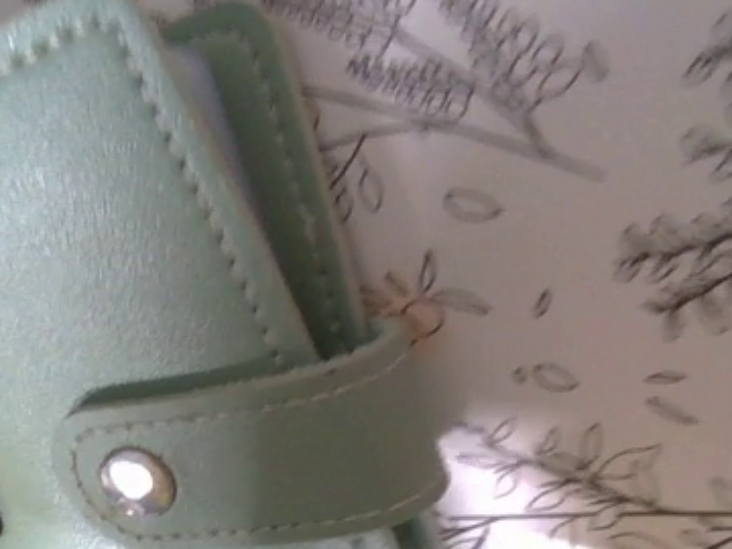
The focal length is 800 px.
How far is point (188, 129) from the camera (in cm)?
8.1
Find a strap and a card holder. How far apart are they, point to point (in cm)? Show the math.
Strap: at (318, 450), depth: about 8.9 cm
Card holder: at (57, 261), depth: about 8.9 cm
Offset in the image plane: about 3.6 cm
Depth offset = 8.9 - 8.9 = 0.0 cm
Total distance = sqrt(offset in the image plane^2 + depth offset^2) = sqrt(3.6^2 + 0.0^2) = 3.6 cm
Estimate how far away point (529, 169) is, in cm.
9.0
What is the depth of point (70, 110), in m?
0.081
